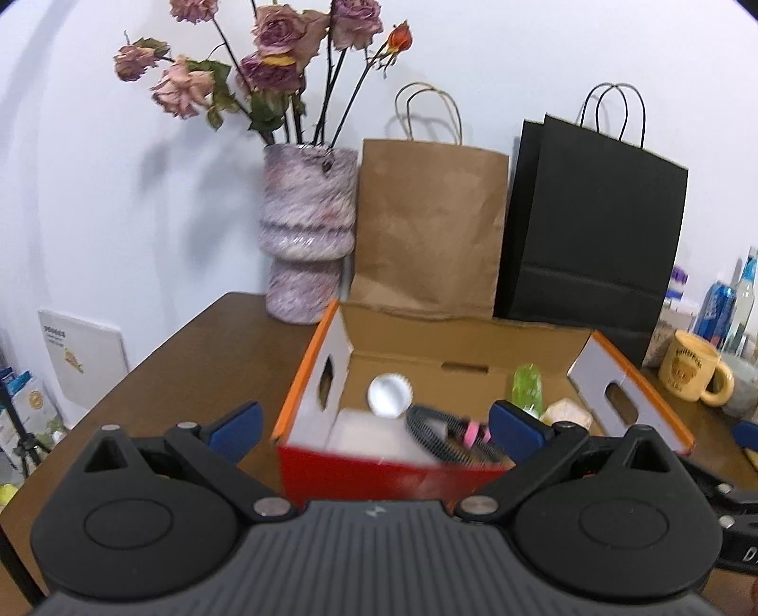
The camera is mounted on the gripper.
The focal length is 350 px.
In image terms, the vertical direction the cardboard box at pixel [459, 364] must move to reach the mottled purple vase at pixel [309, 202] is up.
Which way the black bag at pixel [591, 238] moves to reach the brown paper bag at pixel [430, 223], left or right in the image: left.
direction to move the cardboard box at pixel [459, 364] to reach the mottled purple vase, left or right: left
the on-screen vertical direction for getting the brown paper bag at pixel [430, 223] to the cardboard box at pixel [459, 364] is down
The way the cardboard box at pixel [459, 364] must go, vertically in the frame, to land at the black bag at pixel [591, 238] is up.
